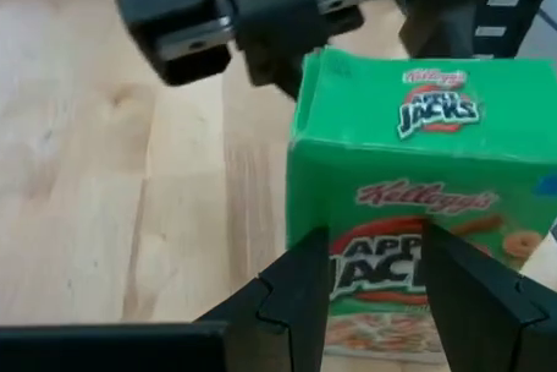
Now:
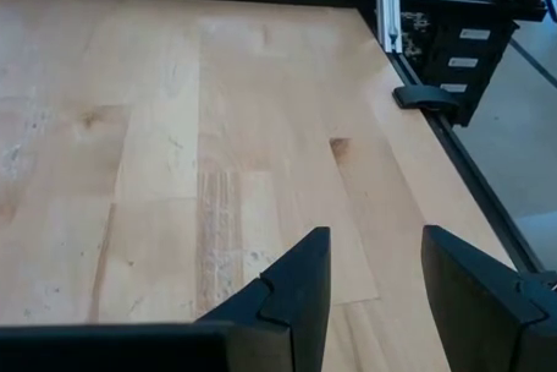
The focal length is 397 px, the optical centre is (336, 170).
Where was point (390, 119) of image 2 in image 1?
hidden
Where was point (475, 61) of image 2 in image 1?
[503, 30]
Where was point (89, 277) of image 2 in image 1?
[125, 250]
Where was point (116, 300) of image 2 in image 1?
[152, 271]
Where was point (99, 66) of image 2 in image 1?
[123, 46]
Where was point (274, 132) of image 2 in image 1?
hidden
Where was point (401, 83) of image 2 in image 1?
hidden
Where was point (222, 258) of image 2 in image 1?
[253, 231]
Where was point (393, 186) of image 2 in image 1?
hidden
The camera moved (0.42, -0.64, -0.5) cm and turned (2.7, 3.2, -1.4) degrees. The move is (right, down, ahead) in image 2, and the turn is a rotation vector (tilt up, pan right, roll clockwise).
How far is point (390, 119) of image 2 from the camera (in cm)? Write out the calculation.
In image 1: hidden, so can't triangulate
Depth by eye ≈ 33.2 cm
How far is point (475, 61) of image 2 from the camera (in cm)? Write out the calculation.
In image 1: (503, 30)
Lens distortion: small
Without the rotation = (503, 30) rotated by (-2.7, -3.2, 1.4) degrees = (478, 57)
Disparity in y = 57 - 61 = -4 px, too small to triangulate
Depth by eye ≈ 58.2 cm
